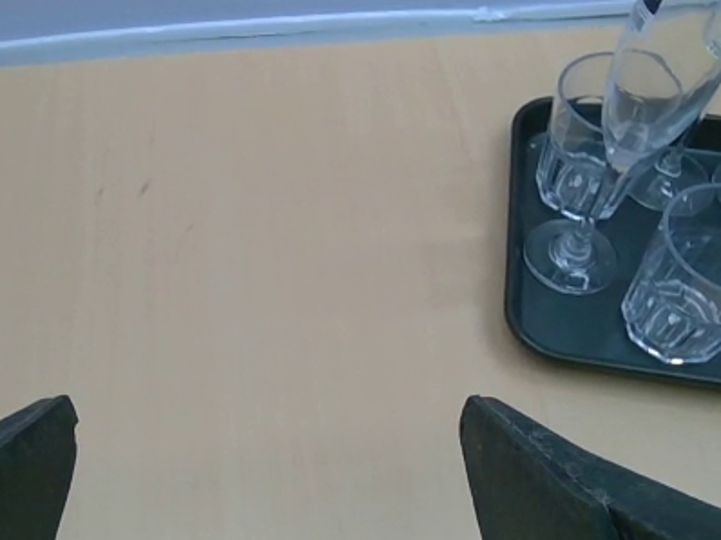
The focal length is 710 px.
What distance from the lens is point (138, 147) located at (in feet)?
1.828

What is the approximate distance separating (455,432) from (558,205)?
199 millimetres

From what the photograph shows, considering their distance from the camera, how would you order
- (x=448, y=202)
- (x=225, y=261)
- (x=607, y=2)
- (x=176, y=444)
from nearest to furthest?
(x=176, y=444), (x=225, y=261), (x=448, y=202), (x=607, y=2)

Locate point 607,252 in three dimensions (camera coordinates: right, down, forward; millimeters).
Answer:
(173, -11, 519)

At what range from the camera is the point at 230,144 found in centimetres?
56.5

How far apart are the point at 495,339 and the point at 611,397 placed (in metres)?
0.079

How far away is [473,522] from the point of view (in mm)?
398

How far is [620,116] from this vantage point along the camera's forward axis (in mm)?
403

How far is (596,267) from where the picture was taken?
0.510 metres

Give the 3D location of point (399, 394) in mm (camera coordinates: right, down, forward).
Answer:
(24, 78, 444)

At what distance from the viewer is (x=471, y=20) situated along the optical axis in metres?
0.686

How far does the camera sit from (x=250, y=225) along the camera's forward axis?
517mm

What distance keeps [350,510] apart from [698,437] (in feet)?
0.712

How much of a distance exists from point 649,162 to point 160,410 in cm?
33.4

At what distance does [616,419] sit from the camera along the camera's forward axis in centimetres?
44.4

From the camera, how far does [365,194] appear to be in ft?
1.774

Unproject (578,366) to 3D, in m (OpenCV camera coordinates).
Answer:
(0.137, 0.062, 0.458)

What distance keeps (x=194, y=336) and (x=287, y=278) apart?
7.6 cm

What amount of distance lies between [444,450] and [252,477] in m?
0.116

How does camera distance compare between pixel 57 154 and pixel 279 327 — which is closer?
pixel 279 327

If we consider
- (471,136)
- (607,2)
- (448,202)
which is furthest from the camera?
(607,2)

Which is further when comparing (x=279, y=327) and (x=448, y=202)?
(x=448, y=202)

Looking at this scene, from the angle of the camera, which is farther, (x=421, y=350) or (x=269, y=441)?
(x=421, y=350)
